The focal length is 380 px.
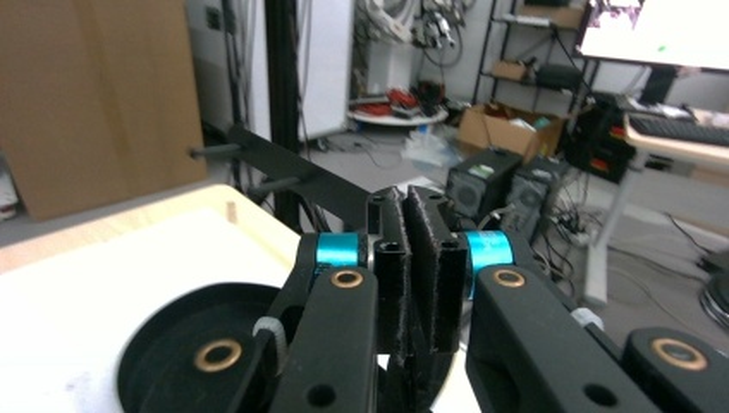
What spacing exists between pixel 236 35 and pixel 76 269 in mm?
936

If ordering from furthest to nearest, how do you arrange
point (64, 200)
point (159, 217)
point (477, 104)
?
point (477, 104) > point (64, 200) > point (159, 217)

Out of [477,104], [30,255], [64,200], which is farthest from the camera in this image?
[477,104]

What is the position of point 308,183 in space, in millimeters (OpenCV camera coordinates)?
(-33, -14, 226)

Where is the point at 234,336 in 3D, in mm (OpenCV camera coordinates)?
(-20, 20, 57)

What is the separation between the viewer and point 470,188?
145.2cm

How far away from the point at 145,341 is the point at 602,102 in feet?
8.909

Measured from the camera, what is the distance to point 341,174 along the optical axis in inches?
88.15

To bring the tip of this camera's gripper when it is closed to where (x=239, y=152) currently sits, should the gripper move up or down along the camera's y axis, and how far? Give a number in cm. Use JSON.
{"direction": "up", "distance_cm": 4.4}

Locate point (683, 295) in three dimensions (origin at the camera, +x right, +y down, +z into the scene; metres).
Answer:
(1.285, 0.360, 1.492)

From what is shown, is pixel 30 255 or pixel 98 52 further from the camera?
pixel 98 52

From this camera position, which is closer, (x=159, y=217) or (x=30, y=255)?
(x=30, y=255)

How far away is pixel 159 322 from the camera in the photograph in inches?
13.02

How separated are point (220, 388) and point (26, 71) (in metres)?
1.815

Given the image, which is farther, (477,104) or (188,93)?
(477,104)

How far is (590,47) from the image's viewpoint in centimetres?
127.6

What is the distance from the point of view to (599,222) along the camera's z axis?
1827 millimetres

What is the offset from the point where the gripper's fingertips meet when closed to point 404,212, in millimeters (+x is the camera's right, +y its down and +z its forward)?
(3, -5, 0)

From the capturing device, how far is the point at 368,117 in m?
2.774

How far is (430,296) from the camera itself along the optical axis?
8.4 cm

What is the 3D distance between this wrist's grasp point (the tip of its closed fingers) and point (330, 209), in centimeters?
10.9

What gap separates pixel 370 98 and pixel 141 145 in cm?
173.1

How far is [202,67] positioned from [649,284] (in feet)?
8.146

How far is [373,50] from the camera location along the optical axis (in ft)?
9.528

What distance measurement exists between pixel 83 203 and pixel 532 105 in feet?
9.623

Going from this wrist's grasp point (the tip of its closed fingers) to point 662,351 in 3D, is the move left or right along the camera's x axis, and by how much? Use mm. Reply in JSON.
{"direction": "right", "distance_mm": 34}

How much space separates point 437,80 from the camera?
338.1 centimetres
